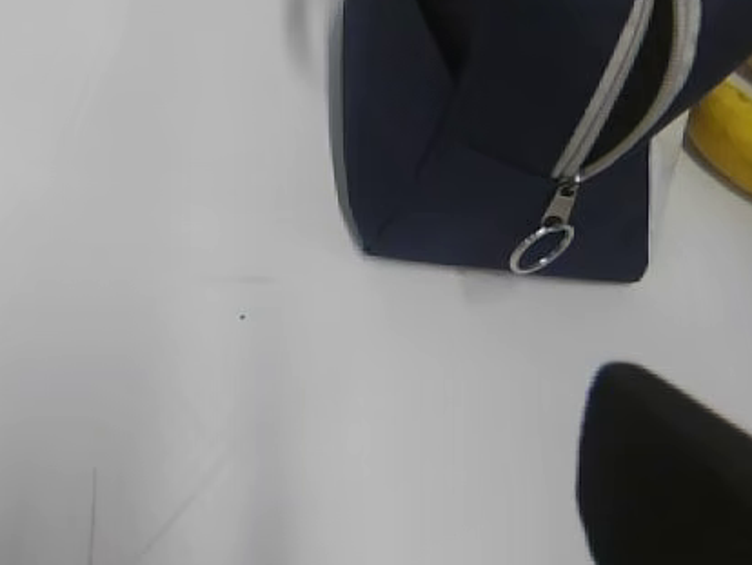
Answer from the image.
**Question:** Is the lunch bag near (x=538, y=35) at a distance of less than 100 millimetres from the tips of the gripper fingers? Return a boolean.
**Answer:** false

